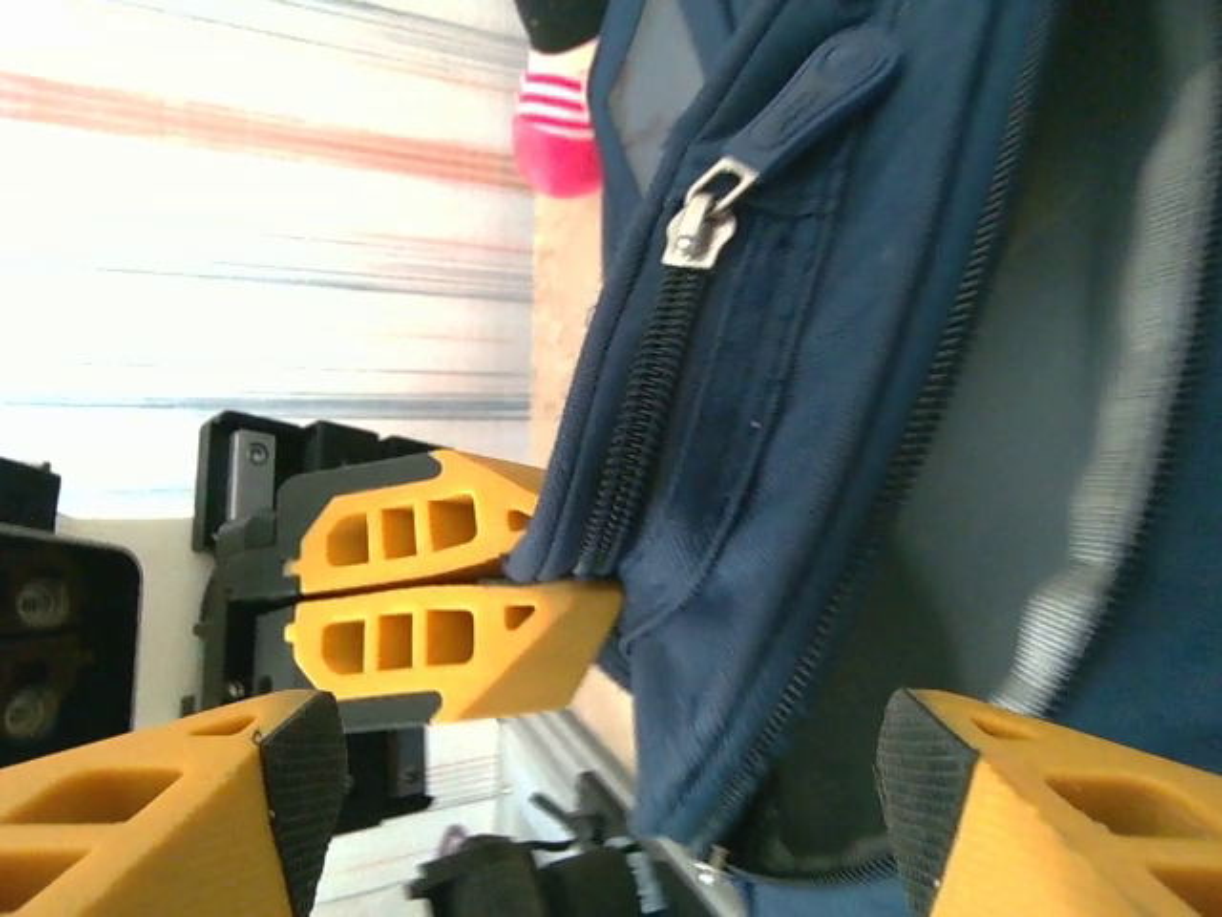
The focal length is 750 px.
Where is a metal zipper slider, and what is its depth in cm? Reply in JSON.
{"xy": [703, 211], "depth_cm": 11.6}
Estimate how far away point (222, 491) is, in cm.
18.4
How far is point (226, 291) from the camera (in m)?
0.626
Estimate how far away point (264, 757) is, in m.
0.075
